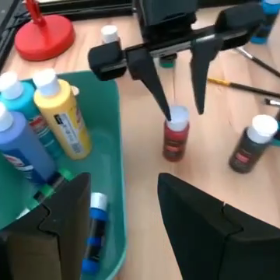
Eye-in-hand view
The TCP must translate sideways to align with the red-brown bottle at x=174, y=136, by 8.4 cm right.
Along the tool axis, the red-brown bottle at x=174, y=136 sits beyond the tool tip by 22.0 cm.
